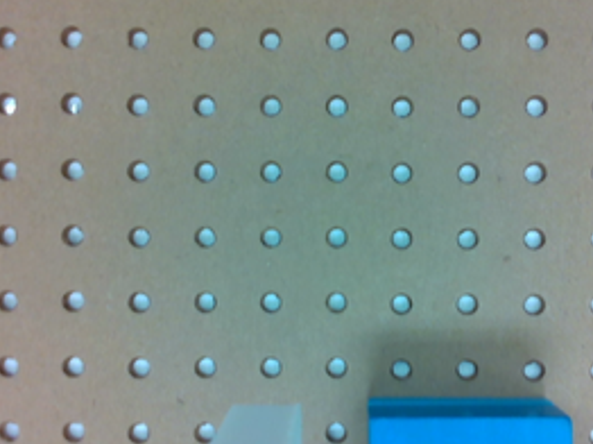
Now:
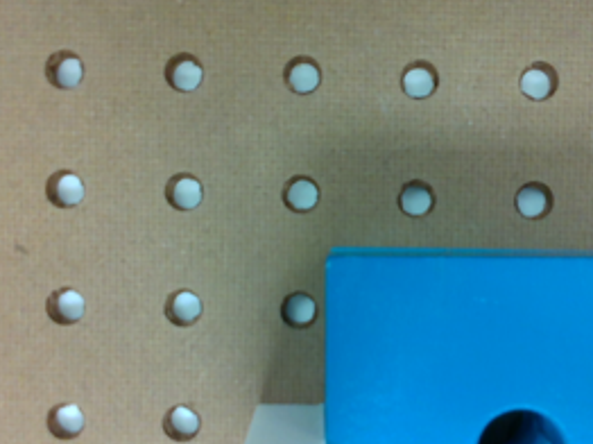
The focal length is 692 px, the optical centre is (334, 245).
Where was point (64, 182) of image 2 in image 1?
[204, 362]
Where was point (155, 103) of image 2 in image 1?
[255, 319]
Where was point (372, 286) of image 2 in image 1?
[376, 436]
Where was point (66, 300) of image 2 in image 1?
[205, 429]
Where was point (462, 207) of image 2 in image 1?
[427, 374]
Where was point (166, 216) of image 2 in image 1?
[261, 381]
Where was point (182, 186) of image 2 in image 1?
[269, 363]
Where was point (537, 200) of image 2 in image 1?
[469, 368]
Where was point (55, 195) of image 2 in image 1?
[199, 370]
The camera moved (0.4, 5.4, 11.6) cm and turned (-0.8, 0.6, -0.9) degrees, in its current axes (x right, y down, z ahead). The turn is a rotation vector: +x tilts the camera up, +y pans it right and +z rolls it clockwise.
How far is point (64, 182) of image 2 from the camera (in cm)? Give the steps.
Match in image 1: (204, 362)
Lens distortion: small
Without the rotation = (204, 362) rotated by (0.8, -0.6, 0.9) degrees = (195, 350)
Parallax in y = 350 - 182 = 168 px
Pixels from centre = 350 - 245 = 105 px
Depth = (focal length * move down - pixels from centre * move ahead) / parallax = (692 * 5.4 - 105 * 11.6) / 168 = (3736.8 - 1218) / 168 = 2518.8 / 168 = 15.0 cm
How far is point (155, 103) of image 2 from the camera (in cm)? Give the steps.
Match in image 1: (255, 319)
Lens distortion: small
Without the rotation = (255, 319) rotated by (0.8, -0.6, 0.9) degrees = (247, 308)
Parallax in y = 308 - 103 = 205 px
Pixels from centre = 308 - 245 = 63 px
Depth = (focal length * move down - pixels from centre * move ahead) / parallax = (692 * 5.4 - 63 * 11.6) / 205 = (3736.8 - 730.8) / 205 = 3006 / 205 = 14.7 cm
